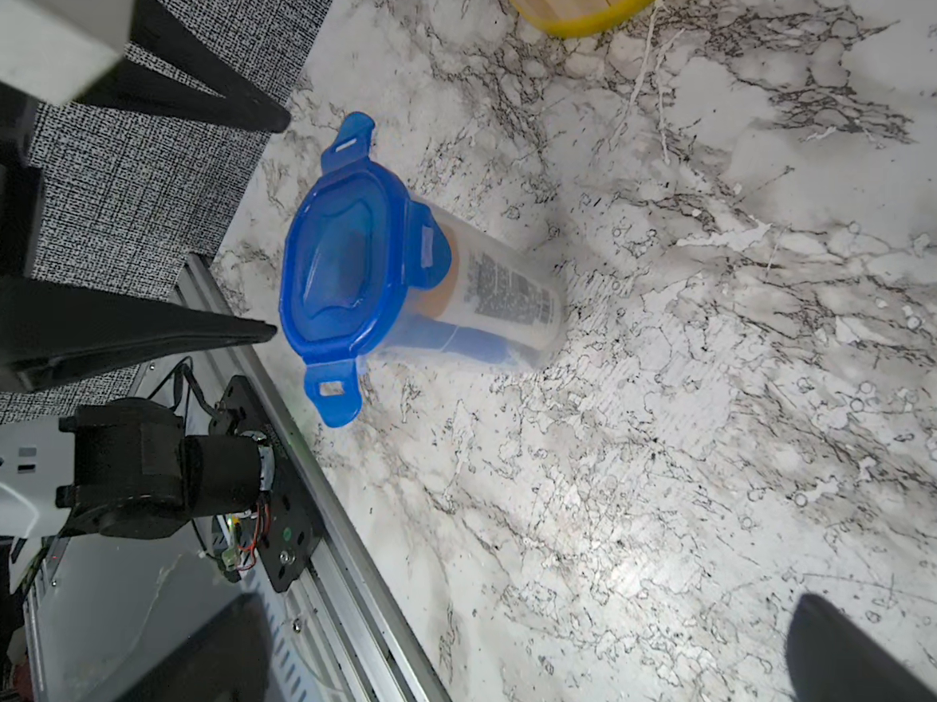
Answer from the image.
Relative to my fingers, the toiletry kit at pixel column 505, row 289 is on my left.
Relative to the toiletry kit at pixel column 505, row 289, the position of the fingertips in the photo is lower.
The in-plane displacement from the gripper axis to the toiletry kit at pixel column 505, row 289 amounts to 0.016 m left and 0.021 m down.
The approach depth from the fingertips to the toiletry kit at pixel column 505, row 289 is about 0.194 m.
